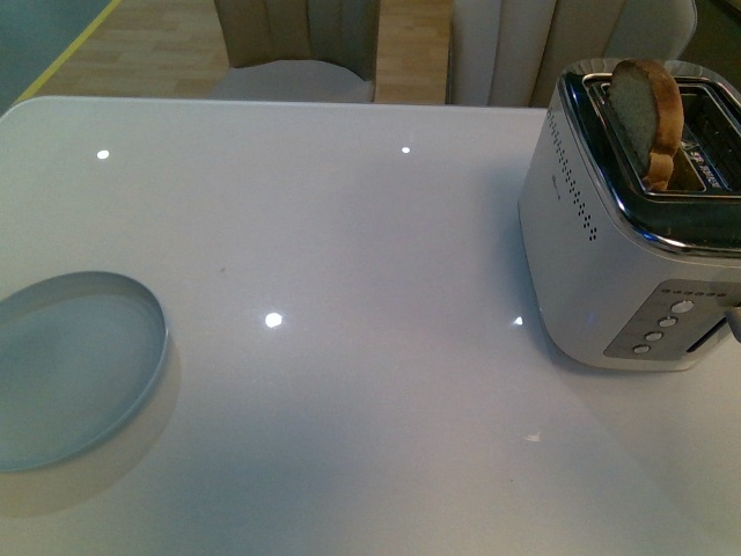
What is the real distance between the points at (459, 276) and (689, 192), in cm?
27.1
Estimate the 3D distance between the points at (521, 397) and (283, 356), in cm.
23.8
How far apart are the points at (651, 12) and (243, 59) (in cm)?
115.1
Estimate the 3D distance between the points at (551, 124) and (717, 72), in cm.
15.7
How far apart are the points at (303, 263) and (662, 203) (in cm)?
35.4
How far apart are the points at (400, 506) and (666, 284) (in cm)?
26.3
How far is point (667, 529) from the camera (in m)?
0.364
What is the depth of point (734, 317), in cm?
32.5
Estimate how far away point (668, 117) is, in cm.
31.2
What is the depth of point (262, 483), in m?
0.386
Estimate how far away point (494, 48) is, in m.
1.062
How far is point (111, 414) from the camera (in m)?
0.385
